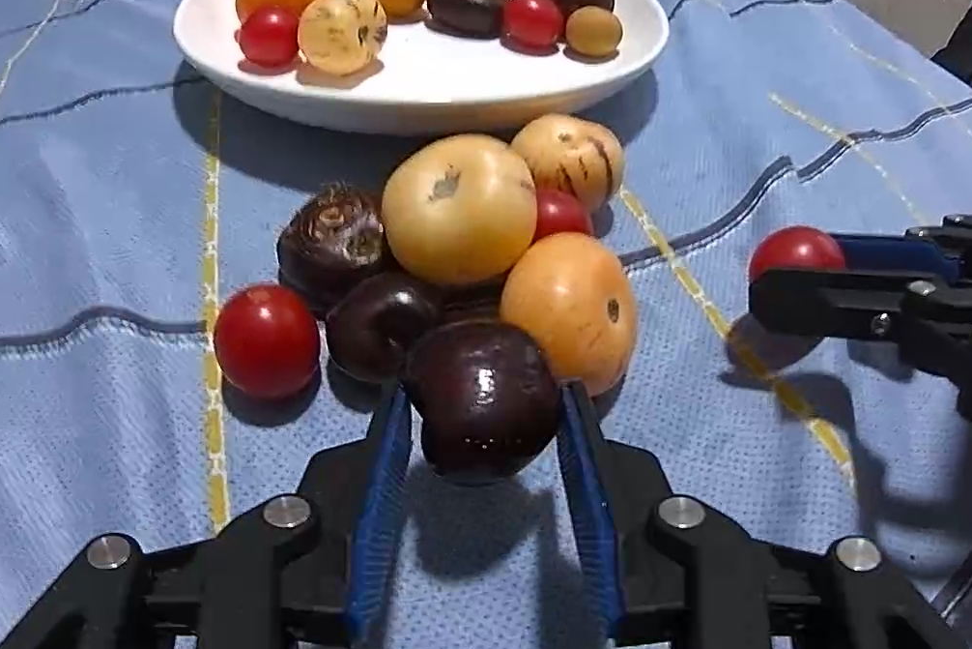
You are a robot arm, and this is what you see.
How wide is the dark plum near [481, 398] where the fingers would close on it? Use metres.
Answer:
0.027
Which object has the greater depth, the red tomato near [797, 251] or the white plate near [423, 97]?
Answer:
white plate
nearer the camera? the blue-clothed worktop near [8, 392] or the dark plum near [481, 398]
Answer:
dark plum
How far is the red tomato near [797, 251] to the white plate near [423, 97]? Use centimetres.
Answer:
13.1
